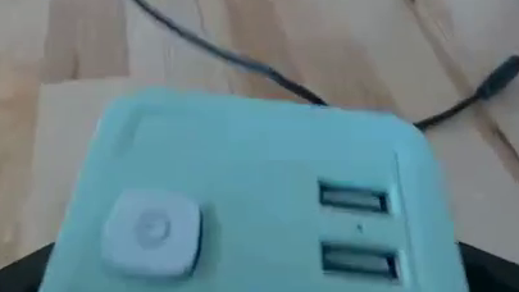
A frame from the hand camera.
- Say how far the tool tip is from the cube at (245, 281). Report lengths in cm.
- 5 cm
